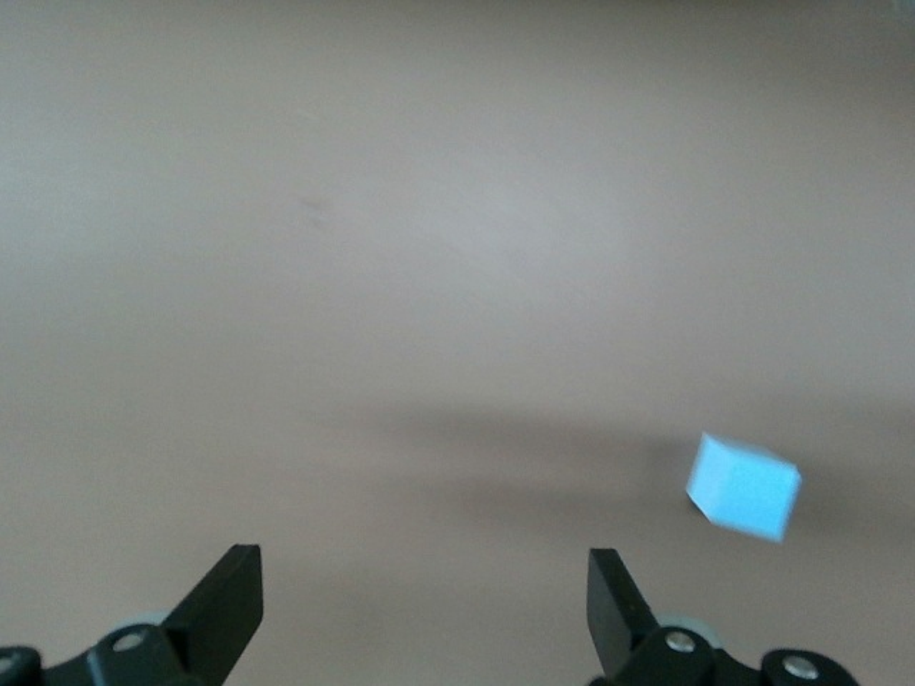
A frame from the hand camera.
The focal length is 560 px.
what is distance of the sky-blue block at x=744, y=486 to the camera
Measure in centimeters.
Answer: About 45.6 centimetres
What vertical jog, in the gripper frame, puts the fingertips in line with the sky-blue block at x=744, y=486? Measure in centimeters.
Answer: Down by 7.7 centimetres
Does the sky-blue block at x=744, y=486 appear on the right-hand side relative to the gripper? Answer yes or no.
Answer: Yes
